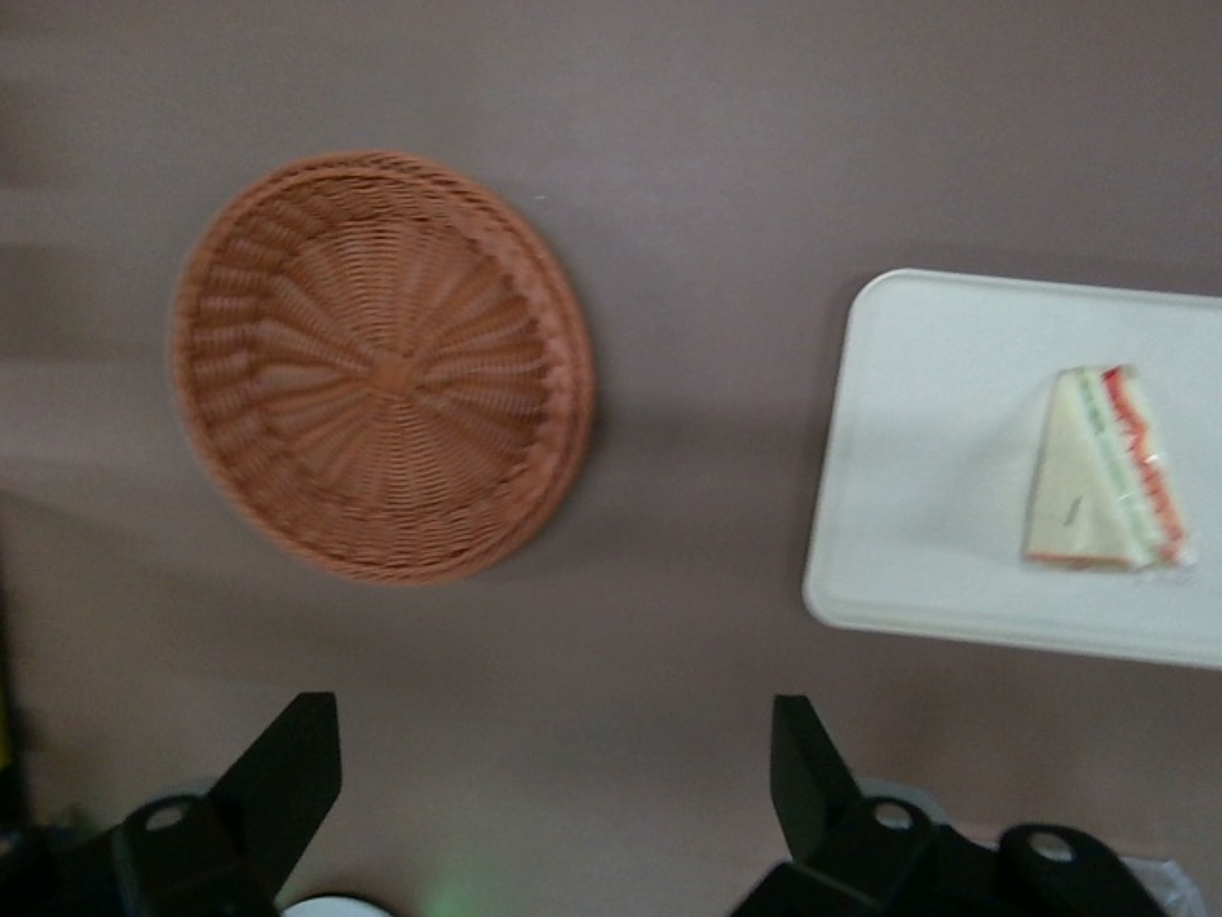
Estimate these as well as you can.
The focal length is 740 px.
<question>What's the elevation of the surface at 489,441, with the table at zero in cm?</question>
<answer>1.6 centimetres</answer>
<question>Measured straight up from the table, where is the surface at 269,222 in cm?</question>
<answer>4.4 centimetres</answer>
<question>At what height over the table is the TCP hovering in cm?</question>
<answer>39.5 centimetres</answer>
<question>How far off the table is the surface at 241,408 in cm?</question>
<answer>2.6 centimetres</answer>
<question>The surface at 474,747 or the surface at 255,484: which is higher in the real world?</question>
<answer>the surface at 255,484</answer>
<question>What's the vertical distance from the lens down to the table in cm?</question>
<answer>53.8 centimetres</answer>
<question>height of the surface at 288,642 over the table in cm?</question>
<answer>0.0 centimetres</answer>
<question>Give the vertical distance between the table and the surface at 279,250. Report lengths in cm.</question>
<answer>2.6 centimetres</answer>
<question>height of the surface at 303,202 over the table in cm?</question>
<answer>4.2 centimetres</answer>
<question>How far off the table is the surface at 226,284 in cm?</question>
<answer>4.1 centimetres</answer>
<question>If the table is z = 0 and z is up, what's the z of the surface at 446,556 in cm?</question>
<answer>4.4 centimetres</answer>
